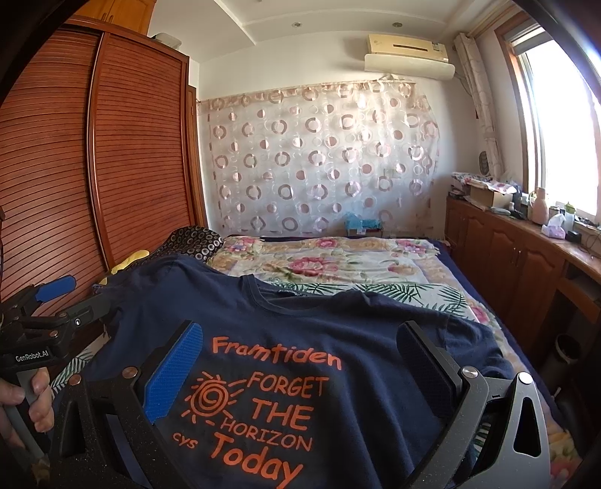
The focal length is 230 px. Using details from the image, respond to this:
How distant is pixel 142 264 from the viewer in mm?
406

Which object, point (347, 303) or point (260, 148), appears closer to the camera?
point (347, 303)

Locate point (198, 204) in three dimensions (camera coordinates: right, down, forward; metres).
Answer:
(-0.646, -0.339, 1.387)

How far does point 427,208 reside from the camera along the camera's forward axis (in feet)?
6.08

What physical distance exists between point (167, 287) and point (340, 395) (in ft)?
1.07

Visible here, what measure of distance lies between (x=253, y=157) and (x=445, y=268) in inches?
71.44

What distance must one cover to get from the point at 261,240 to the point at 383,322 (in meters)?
1.32

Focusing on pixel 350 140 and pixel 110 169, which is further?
pixel 350 140

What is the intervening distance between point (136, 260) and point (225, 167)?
1.89 metres

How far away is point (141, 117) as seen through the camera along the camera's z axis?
781mm

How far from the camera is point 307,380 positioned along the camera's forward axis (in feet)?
0.71

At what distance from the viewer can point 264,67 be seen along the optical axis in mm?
1660

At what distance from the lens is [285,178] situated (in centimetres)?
202.8

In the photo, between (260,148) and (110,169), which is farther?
(260,148)

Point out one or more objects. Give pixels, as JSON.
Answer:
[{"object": "cluttered wooden cabinet", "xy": [518, 245]}]

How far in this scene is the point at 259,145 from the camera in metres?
1.95

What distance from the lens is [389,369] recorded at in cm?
23.1

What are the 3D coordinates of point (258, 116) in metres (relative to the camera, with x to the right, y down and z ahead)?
(-0.373, -1.299, 1.849)
